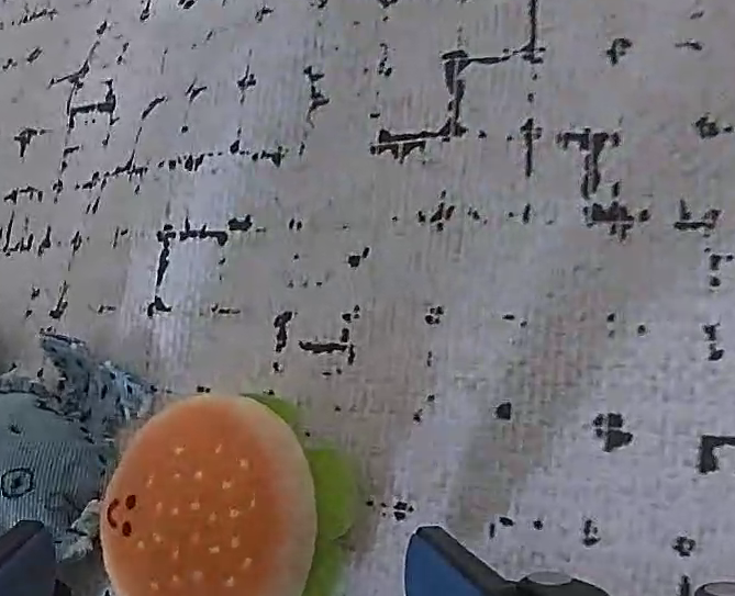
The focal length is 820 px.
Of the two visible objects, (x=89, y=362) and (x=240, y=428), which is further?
(x=89, y=362)

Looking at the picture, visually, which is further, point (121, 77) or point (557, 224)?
point (121, 77)

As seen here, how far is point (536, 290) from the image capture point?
0.172 meters

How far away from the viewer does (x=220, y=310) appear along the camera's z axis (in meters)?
0.205

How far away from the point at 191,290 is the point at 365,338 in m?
0.053

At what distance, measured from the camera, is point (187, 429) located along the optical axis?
16.3cm

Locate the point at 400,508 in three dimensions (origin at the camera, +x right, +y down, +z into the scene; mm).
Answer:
(8, 44, 169)

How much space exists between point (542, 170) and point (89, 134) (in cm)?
15.0

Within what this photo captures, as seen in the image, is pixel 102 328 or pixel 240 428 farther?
pixel 102 328

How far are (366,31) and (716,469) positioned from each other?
0.455 feet

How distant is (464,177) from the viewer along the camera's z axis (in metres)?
0.186

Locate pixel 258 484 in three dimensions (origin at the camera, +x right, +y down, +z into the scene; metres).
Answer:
(-0.021, 0.036, 0.156)

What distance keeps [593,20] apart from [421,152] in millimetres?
54

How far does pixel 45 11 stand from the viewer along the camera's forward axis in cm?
29.5

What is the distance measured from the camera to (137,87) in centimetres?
24.6

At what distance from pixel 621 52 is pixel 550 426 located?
8.7cm

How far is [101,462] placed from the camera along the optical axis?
20.3 centimetres

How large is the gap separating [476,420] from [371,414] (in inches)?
0.94

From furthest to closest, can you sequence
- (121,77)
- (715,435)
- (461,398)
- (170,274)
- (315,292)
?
(121,77)
(170,274)
(315,292)
(461,398)
(715,435)

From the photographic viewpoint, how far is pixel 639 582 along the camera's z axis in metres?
0.146

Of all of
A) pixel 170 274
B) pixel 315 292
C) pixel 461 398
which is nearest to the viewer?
pixel 461 398

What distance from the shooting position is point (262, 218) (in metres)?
0.208

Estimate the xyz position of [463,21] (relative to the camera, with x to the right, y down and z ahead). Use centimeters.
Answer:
(2.6, -7.0, 20.0)
